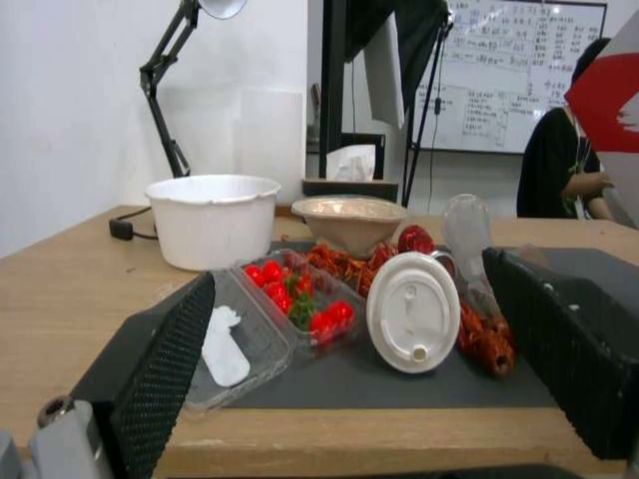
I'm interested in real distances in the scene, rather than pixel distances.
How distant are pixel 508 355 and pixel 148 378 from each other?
318 millimetres

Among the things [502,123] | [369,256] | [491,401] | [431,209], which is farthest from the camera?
[431,209]

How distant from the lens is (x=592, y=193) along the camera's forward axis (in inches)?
63.06

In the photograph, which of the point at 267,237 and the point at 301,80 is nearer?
the point at 267,237

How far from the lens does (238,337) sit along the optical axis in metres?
0.339

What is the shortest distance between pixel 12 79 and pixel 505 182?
3293 mm

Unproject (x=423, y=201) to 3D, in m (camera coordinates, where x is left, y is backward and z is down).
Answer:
(-0.922, -2.981, -0.304)

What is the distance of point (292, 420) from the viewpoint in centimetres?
25.9

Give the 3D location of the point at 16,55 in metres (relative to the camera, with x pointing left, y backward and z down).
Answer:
(0.717, -0.739, -0.336)

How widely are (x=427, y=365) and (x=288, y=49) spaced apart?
2.190 feet

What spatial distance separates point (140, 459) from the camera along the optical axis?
0.243 ft

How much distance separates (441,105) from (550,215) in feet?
3.500

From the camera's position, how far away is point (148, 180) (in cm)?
82.3

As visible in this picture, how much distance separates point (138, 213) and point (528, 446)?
75.0 cm

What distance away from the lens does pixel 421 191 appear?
2.959 meters

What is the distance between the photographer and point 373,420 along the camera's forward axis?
10.31 inches

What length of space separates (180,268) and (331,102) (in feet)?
2.173

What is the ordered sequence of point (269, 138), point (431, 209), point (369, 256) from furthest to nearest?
point (431, 209)
point (269, 138)
point (369, 256)

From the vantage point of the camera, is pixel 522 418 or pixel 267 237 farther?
pixel 267 237

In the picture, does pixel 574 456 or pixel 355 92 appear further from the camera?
pixel 355 92

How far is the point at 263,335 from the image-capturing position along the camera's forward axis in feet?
1.073

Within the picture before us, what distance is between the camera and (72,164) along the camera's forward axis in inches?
31.56

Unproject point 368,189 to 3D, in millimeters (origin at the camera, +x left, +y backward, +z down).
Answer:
(-105, -746, -96)
